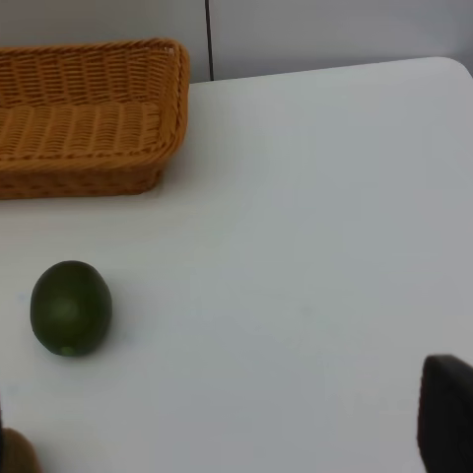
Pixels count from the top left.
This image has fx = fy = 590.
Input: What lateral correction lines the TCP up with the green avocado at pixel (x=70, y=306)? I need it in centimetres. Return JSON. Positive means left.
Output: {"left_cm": 8.5}
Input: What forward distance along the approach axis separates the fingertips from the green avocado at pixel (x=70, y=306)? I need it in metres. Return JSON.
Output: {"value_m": 0.262}
